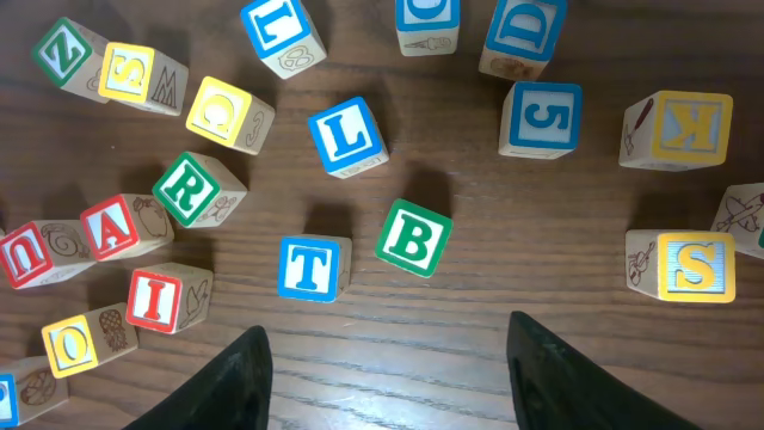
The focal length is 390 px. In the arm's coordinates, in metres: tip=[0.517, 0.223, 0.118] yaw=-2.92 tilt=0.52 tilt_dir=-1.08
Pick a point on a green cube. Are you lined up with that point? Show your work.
Green cube: at (418, 228)
Spot straight below the gripper: (411, 291)
Offset right in the picture ≈ 0.006 m
Offset up in the picture ≈ 0.035 m
Picture right, in the arm's axes = (cos(yaw), sin(yaw)) = (cos(-2.92), sin(-2.92)) = (-0.976, -0.220)
Picture up, in the arm's axes = (-sin(yaw), cos(yaw)) = (0.220, -0.976)
Move = offset right · picture right + offset up · picture up = 0.006 · (-0.976, -0.220) + 0.035 · (0.220, -0.976) = (0.002, -0.035) m
New position = tip + move = (0.517, 0.223) + (0.002, -0.035) = (0.519, 0.188) m
Distance to move = √(0.002² + (-0.035)²) = 0.035 m
Lined up (within 0.02 m)? 0.035 ≥ 0.02, so no
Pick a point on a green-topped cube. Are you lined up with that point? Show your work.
Green-topped cube: at (67, 54)
Spot straight below the gripper: (411, 291)
Offset right in the picture ≈ -0.188 m
Offset up in the picture ≈ 0.130 m
Picture right, in the arm's axes = (cos(yaw), sin(yaw)) = (cos(-2.92), sin(-2.92)) = (-0.976, -0.220)
Picture up, in the arm's axes = (-sin(yaw), cos(yaw)) = (0.220, -0.976)
Move = offset right · picture right + offset up · picture up = -0.188 · (-0.976, -0.220) + 0.130 · (0.220, -0.976) = (0.212, -0.086) m
New position = tip + move = (0.517, 0.223) + (0.212, -0.086) = (0.729, 0.137) m
Distance to move = √(0.212² + (-0.086)²) = 0.229 m
Lined up (within 0.02 m)? 0.229 ≥ 0.02, so no
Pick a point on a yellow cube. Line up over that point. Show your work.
Yellow cube: at (232, 117)
Spot straight below the gripper: (411, 291)
Offset right in the picture ≈ -0.089 m
Offset up in the picture ≈ 0.091 m
Picture right, in the arm's axes = (cos(yaw), sin(yaw)) = (cos(-2.92), sin(-2.92)) = (-0.976, -0.220)
Picture up, in the arm's axes = (-sin(yaw), cos(yaw)) = (0.220, -0.976)
Move = offset right · picture right + offset up · picture up = -0.089 · (-0.976, -0.220) + 0.091 · (0.220, -0.976) = (0.107, -0.069) m
New position = tip + move = (0.517, 0.223) + (0.107, -0.069) = (0.624, 0.154) m
Distance to move = √(0.107² + (-0.069)²) = 0.127 m
Lined up before the move (within 0.02 m)? 0.127 ≥ 0.02, so no
